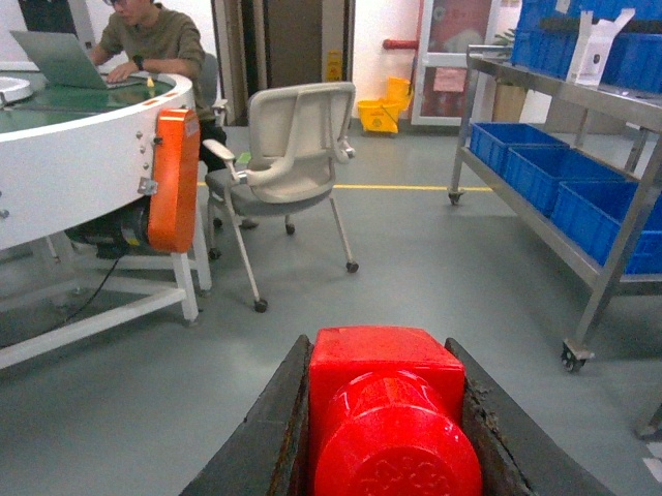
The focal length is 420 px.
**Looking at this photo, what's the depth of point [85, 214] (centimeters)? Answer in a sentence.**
The distance from the camera to point [85, 214] is 107.1cm.

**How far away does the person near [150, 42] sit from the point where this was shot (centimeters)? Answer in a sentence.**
The person near [150, 42] sits 192.9cm from the camera.

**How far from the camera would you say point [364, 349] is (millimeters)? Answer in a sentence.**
Point [364, 349] is at a depth of 86mm.

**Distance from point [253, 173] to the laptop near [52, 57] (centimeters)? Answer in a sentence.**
The laptop near [52, 57] and point [253, 173] are 96.6cm apart.

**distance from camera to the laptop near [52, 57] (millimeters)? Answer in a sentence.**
The laptop near [52, 57] is at a depth of 1631mm.

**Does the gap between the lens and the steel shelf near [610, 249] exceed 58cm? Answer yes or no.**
Yes

